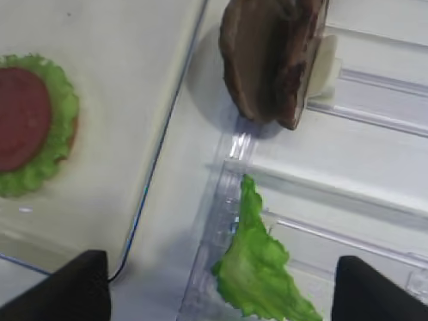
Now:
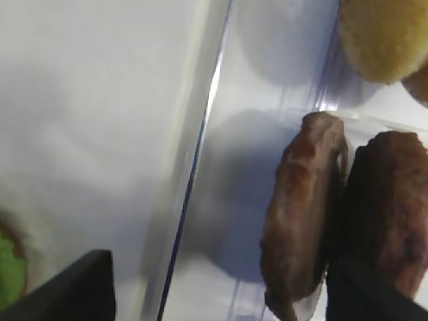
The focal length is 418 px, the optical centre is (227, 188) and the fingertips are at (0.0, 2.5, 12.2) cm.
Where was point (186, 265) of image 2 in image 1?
[186, 114]
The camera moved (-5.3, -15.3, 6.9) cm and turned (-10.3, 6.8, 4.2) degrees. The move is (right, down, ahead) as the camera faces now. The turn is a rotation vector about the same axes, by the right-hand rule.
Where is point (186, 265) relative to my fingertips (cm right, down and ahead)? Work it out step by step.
Same point in image 1: (186, 114)
Lens distortion: small
Corrected for the turn = (186, 114) rotated by (10.3, -6.8, -4.2) degrees = (123, 36)
Disparity in y = 36 - 265 = -229 px
Pixels from centre = 36 - 188 = -152 px
Depth = (focal length · move down - pixels from centre · move ahead) / disparity = (418 · (-15.3) - (-152) · 6.9) / (-229) = (-6395.4 - (-1048.8)) / (-229) = -5346.6 / (-229) = 23.3 cm
Right of the camera = (x - centre x) · depth / focal length = (186 - 227) · 23.3 / 418 = -2.3 cm
Down from the camera = (y - centre y) · depth / focal length = (265 - 188) · 23.3 / 418 = 4.3 cm
From the fingertips = (right, down, depth) - fingertips = (-2.3, 4.3, 23.3) - (0.0, 2.5, 12.2) = (-2.3, 1.8, 11.1) cm
Would the fingertips close on that exact spot? no
